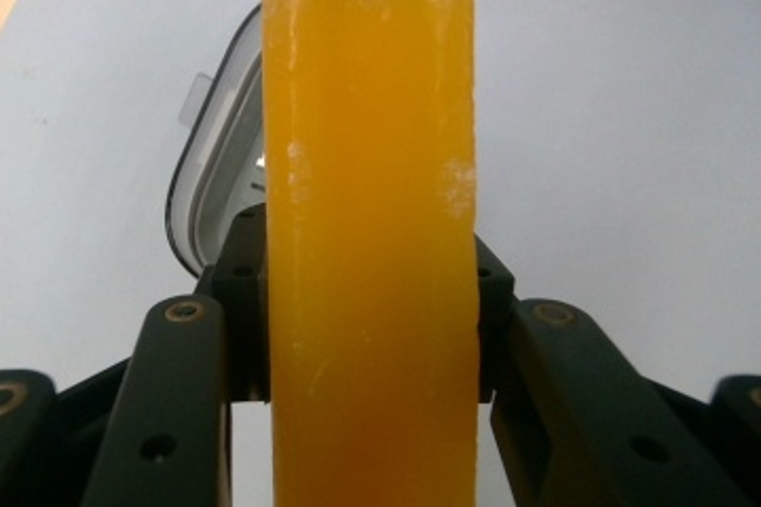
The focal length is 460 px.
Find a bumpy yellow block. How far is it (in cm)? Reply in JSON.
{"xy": [366, 58], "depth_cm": 7.0}
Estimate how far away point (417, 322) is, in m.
0.073
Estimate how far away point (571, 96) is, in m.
0.214
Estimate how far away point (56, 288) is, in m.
0.240
